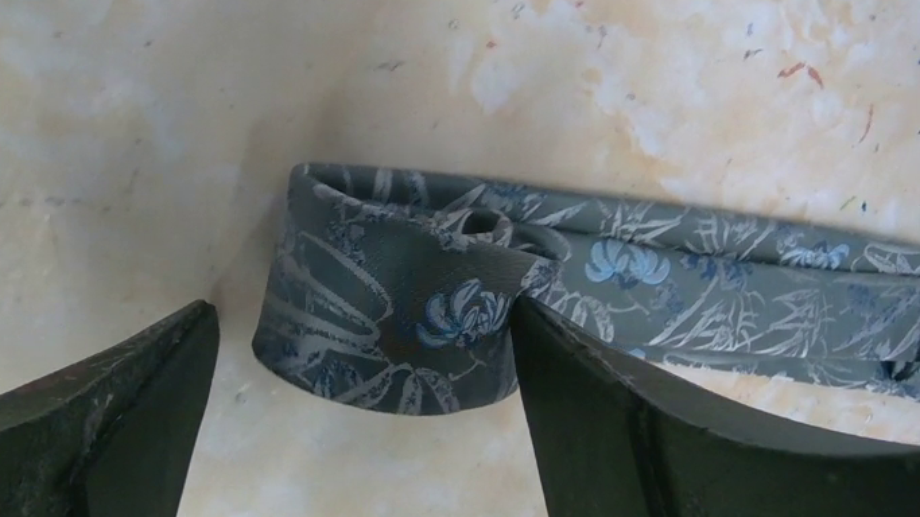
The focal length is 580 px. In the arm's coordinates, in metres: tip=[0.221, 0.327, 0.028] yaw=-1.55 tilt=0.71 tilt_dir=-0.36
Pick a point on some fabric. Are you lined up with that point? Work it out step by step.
Fabric: at (729, 291)
Where the gripper would land if it went straight down: (363, 311)
Gap right in the picture ≈ 0.125 m
Gap up in the picture ≈ -0.008 m, after correcting for the viewing angle (in raw pixels, the point is above the landing spot)
Picture right, in the arm's axes = (cos(yaw), sin(yaw)) = (cos(-1.55), sin(-1.55)) = (0.021, -1.000)
Picture up, in the arm's axes = (-sin(yaw), cos(yaw)) = (1.000, 0.021)
Move = gap right × picture right + gap up × picture up = 0.125 × (0.021, -1.000) + (-0.008) × (1.000, 0.021) = (-0.005, -0.125) m
Target = tip + move = (0.221, 0.327) + (-0.005, -0.125) = (0.216, 0.202) m
Length of the move = √((-0.005)² + (-0.125)²) = 0.125 m
Lined up (within 0.02 m)? 0.125 ≥ 0.02, so no
